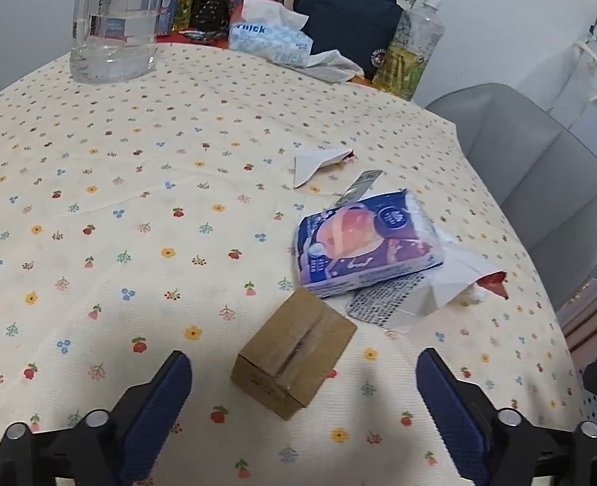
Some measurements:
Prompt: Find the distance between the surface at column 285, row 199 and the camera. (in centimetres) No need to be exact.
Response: 22 cm

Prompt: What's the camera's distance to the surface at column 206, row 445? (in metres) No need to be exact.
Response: 0.10 m

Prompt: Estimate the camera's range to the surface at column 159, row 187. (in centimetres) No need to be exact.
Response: 19 cm

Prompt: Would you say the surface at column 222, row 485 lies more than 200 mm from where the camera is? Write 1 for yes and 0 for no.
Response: 0

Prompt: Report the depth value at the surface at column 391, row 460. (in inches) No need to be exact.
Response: 5 in

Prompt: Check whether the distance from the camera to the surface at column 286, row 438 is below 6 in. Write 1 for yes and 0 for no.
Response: 1

